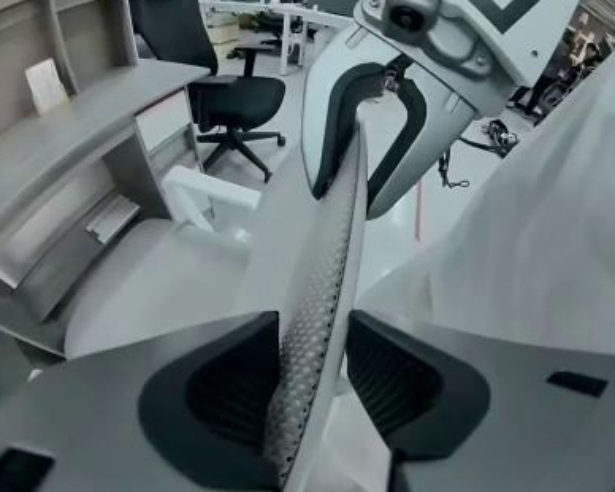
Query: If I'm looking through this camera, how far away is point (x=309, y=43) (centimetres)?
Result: 246.3
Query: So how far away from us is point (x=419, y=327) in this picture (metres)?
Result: 0.086
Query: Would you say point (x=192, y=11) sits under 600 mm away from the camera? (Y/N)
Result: N.
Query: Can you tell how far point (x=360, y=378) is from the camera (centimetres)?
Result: 10.6
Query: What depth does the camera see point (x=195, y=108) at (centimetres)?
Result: 86.6
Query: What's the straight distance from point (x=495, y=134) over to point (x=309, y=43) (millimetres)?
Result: 2625
